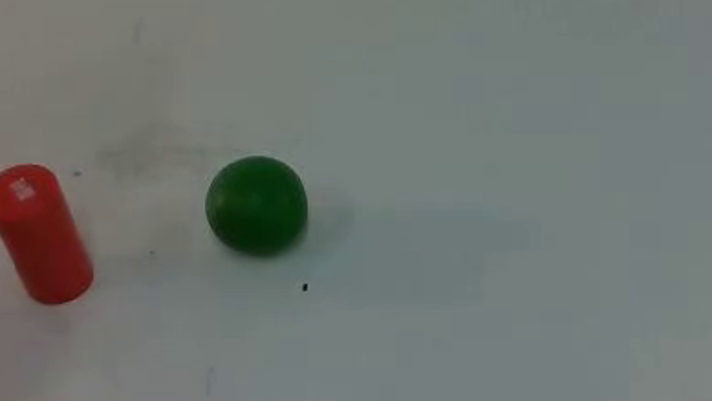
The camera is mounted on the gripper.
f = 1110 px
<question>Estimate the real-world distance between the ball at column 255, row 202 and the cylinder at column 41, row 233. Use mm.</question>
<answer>86 mm</answer>
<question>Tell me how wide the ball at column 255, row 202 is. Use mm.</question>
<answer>44 mm</answer>
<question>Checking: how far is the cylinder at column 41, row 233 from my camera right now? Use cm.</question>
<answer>44.5 cm</answer>
